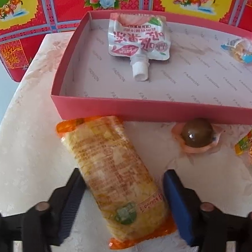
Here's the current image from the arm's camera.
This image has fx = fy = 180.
Between the worktop located at <30, 161> and the orange cracker pack located at <113, 175>, the more distant from the lens is the worktop.
From the image, the width of the orange cracker pack located at <113, 175> is estimated at 38mm.
